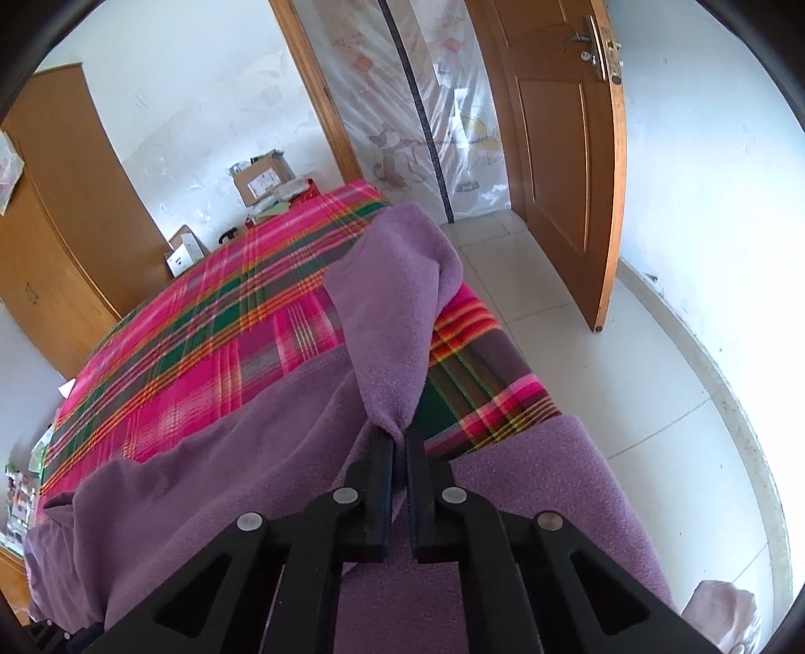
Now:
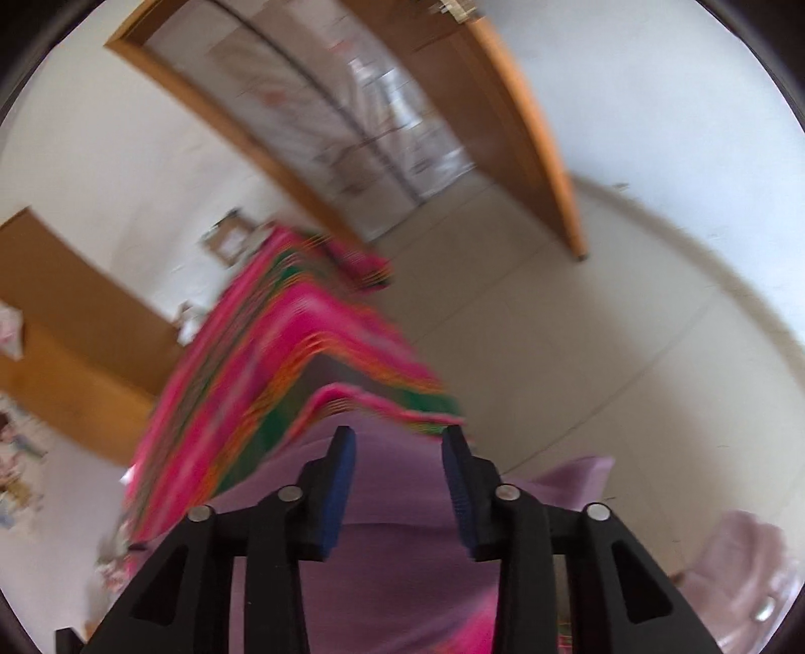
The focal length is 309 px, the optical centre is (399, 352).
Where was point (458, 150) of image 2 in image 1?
[506, 186]
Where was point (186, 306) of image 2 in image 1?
[187, 229]
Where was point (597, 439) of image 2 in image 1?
hidden
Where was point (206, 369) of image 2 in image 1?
[235, 296]
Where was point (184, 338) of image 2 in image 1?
[171, 262]
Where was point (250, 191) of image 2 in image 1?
[299, 140]
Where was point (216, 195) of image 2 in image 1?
[266, 129]
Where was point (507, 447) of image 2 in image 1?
hidden
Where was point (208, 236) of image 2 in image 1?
[240, 167]
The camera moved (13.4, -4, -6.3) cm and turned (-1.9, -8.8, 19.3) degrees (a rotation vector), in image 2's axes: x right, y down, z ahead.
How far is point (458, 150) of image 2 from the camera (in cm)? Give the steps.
Same point in image 1: (506, 186)
Lens distortion: too large to triangulate
Estimated depth ≈ 148.2 cm
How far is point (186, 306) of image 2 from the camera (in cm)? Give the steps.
Same point in image 1: (187, 229)
Lens distortion: too large to triangulate
Estimated depth ≈ 134.3 cm
